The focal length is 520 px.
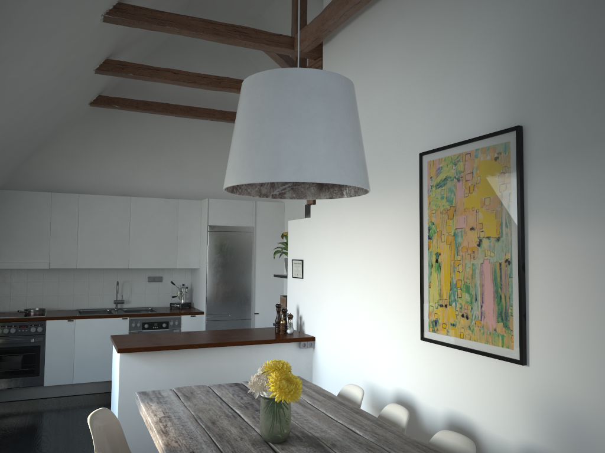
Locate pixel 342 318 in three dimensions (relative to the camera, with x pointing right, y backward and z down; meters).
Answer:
(0.33, -4.25, 0.75)

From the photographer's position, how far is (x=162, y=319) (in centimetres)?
642

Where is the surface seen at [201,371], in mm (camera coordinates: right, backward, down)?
(-831, -4322, 1201)

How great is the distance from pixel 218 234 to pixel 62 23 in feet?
11.7

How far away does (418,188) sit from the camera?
3392 mm

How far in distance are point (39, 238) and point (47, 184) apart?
0.84 metres

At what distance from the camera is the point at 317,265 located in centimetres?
471

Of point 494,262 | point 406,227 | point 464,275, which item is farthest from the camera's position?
point 406,227

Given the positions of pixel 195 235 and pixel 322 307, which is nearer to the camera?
pixel 322 307

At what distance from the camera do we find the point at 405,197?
3513 mm

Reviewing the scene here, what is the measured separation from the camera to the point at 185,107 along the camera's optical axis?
6.97m

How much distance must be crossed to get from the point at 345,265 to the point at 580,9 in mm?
2453

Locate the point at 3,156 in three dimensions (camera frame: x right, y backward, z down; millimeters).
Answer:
(-2931, -5131, -686)

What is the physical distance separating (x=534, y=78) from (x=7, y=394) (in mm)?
6002

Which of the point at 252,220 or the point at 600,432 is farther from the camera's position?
the point at 252,220

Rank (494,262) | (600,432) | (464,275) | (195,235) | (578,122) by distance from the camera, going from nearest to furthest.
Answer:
(600,432)
(578,122)
(494,262)
(464,275)
(195,235)

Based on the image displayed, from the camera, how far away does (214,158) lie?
755cm

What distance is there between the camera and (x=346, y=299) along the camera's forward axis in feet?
13.8

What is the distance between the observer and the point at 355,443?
7.94 ft

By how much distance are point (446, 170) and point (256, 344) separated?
7.52 feet

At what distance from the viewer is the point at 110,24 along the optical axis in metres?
4.46

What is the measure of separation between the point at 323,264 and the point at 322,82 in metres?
2.52

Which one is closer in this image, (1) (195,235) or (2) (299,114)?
(2) (299,114)
